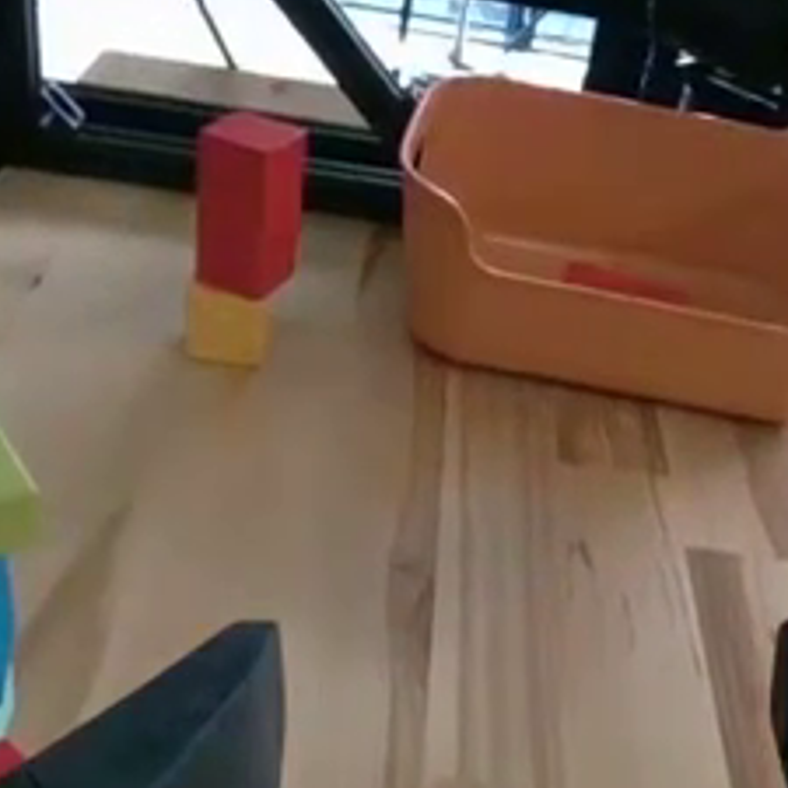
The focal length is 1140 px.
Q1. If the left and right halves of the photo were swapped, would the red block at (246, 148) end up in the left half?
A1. no

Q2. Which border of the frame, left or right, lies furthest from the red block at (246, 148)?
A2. right

